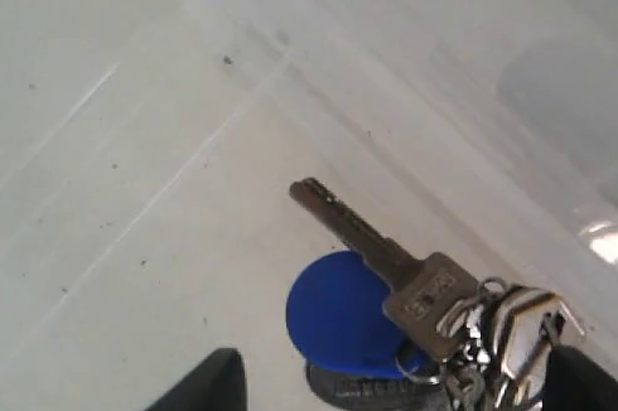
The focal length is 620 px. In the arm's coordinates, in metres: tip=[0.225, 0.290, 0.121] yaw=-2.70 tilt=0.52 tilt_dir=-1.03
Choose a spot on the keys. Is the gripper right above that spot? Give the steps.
Keys: pixel (434, 301)
Going straight down, the gripper lands at: (402, 378)
Offset right in the picture ~ 0.008 m
Offset up in the picture ~ 0.019 m
Picture right, in the arm's axes = (cos(yaw), sin(yaw)) = (cos(-2.70), sin(-2.70)) = (-0.904, -0.427)
Picture up, in the arm's axes = (-sin(yaw), cos(yaw)) = (0.427, -0.904)
Move = offset right * picture right + offset up * picture up = 0.008 * (-0.904, -0.427) + 0.019 * (0.427, -0.904) = (0.001, -0.021) m
Goal = tip + move = (0.225, 0.290) + (0.001, -0.021) = (0.226, 0.269) m
Length of the move = sqrt(0.001**2 + (-0.021)**2) = 0.021 m
Lined up (within 0.02 m)? 0.021 >= 0.02, so no
